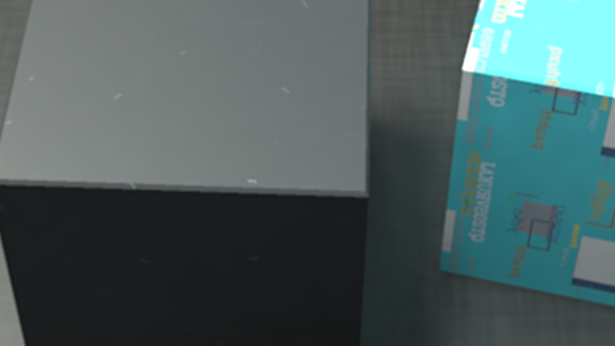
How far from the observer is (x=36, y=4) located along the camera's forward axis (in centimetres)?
35.6

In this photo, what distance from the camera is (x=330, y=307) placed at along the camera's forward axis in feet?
1.145

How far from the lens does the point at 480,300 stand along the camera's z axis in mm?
401

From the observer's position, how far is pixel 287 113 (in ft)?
1.094

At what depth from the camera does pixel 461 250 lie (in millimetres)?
398

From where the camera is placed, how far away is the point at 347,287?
1.126ft

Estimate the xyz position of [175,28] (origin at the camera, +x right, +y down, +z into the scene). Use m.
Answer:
(-0.030, -0.033, 0.351)

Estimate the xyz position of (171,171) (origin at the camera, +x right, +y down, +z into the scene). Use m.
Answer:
(-0.029, 0.000, 0.322)

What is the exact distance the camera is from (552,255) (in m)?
0.391

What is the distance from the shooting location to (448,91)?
0.451 meters
